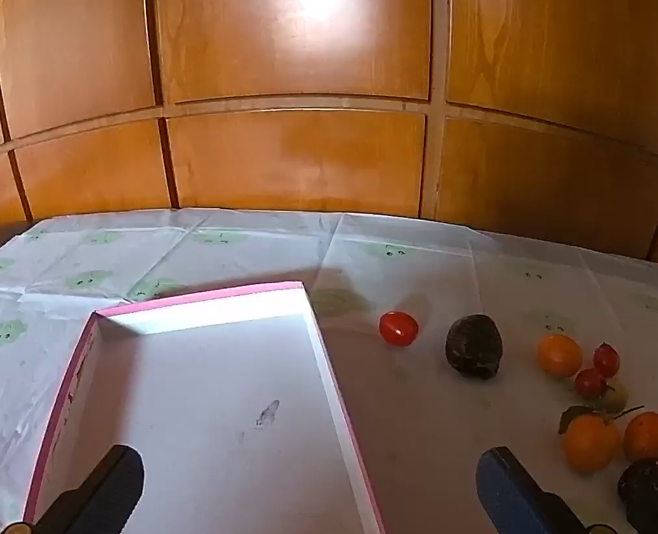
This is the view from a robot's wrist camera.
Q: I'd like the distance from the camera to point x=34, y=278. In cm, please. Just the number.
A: 43
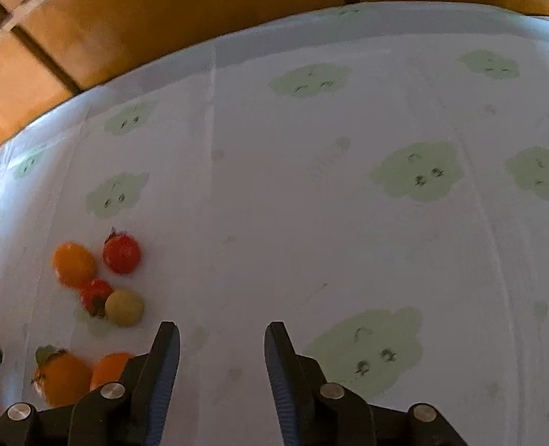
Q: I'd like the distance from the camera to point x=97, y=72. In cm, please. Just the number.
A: 35
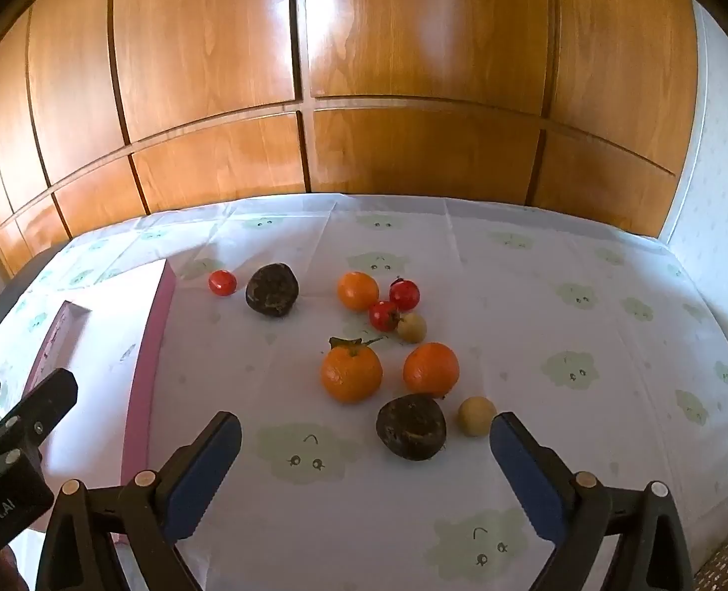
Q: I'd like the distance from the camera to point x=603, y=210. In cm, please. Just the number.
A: 46
